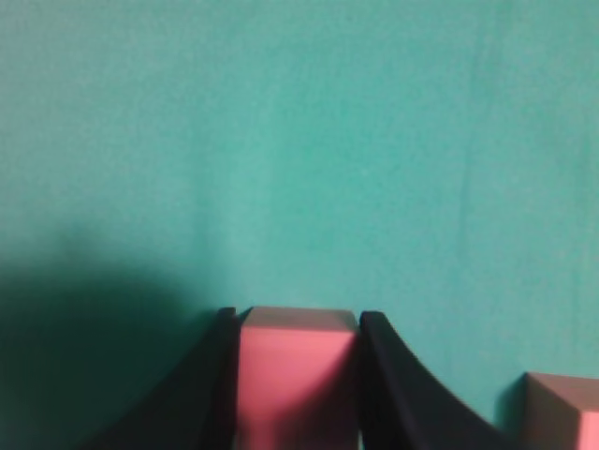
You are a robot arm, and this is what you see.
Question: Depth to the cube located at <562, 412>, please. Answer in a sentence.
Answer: In this image, the depth of the cube located at <562, 412> is roughly 0.12 meters.

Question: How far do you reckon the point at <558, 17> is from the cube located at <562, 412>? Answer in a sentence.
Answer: The cube located at <562, 412> lies at a distance from the point at <558, 17> of about 0.11 meters.

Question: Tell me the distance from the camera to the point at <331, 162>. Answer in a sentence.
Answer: In camera coordinates, the point at <331, 162> has a depth of 0.14 meters.

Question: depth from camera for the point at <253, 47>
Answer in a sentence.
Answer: The image puts the point at <253, 47> at a depth of 0.14 meters.

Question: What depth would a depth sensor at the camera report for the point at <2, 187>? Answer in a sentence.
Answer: The depth of the point at <2, 187> is 0.14 meters.

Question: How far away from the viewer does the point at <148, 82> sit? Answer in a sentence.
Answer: Looking through the camera, the point at <148, 82> is about 0.14 meters away.

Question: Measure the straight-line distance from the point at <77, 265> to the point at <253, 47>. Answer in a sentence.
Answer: The point at <253, 47> lies at a distance from the point at <77, 265> of about 0.08 meters.

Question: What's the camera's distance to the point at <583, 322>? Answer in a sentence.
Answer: From the lens, the point at <583, 322> is about 0.14 meters away.

